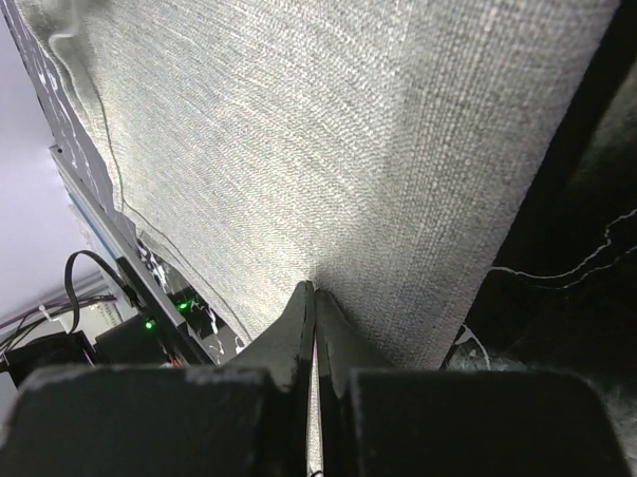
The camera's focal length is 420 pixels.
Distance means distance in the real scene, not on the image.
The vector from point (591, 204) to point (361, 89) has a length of 51mm.
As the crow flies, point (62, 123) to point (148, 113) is 270mm.
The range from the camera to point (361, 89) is 92mm.
